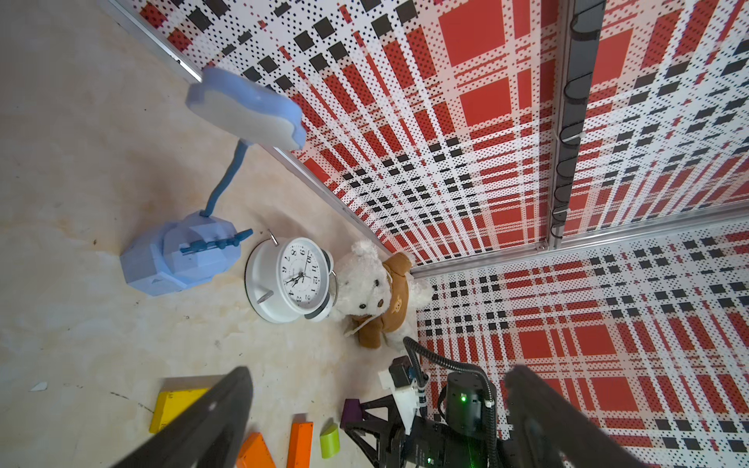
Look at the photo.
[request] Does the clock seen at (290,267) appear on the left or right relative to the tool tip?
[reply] left
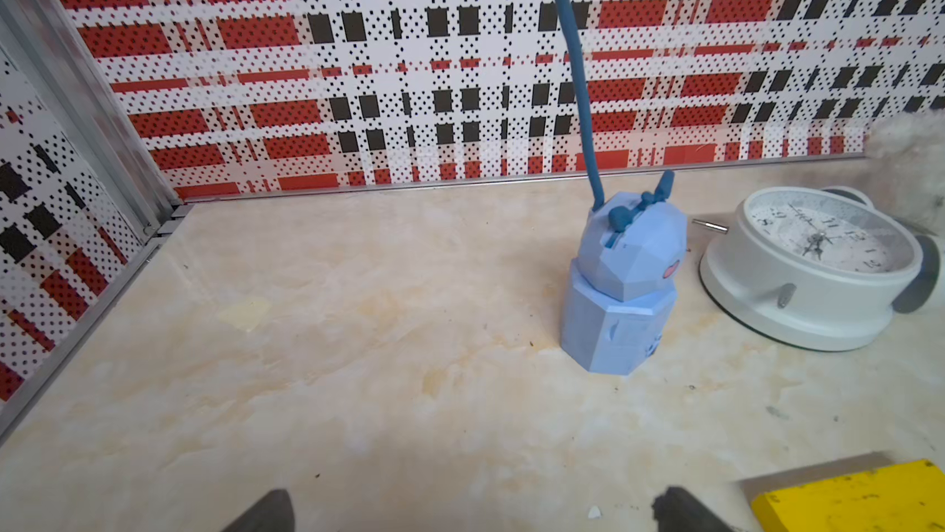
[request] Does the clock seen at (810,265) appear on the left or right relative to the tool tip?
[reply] right
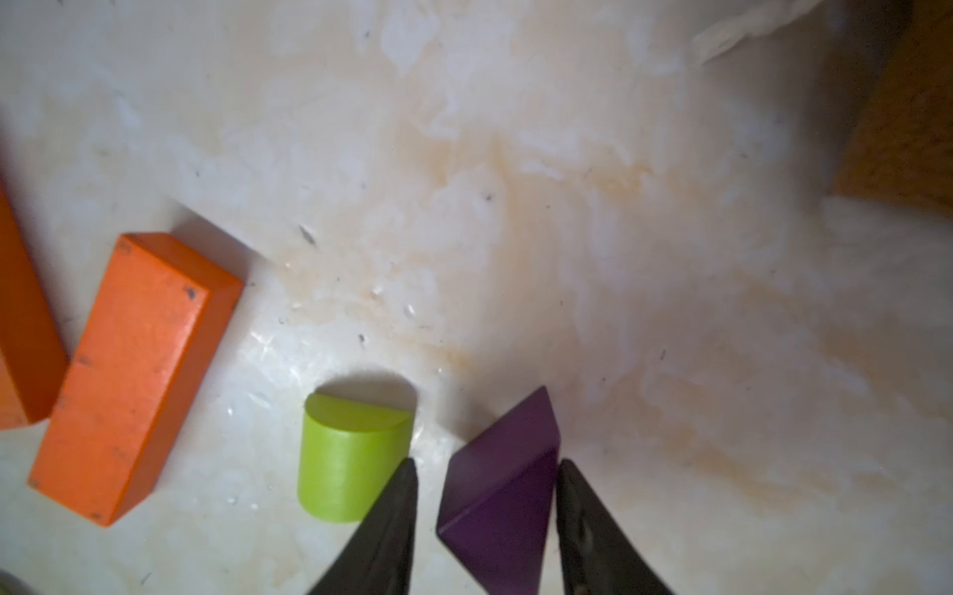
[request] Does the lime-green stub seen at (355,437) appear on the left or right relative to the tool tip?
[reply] left
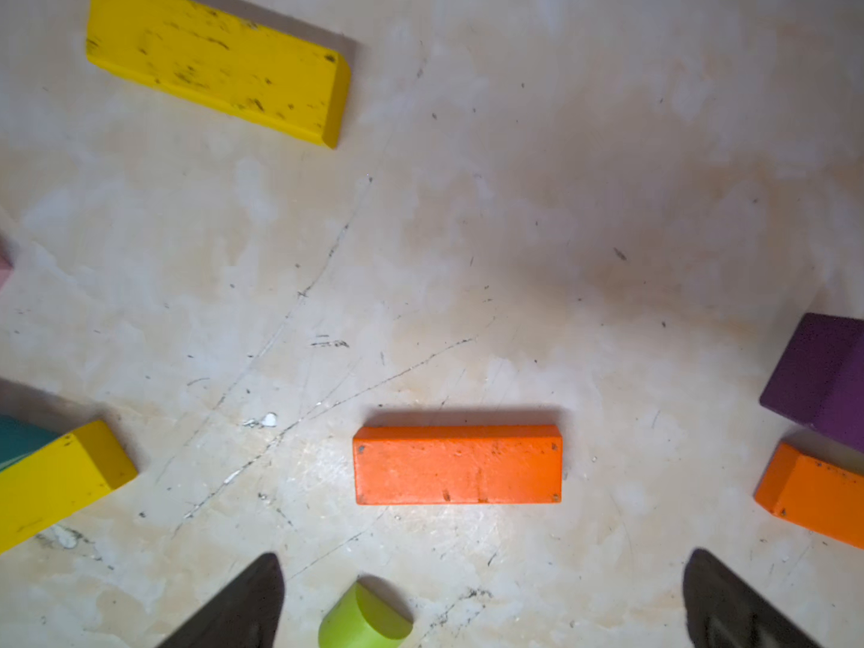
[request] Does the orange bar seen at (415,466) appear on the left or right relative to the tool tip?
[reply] left
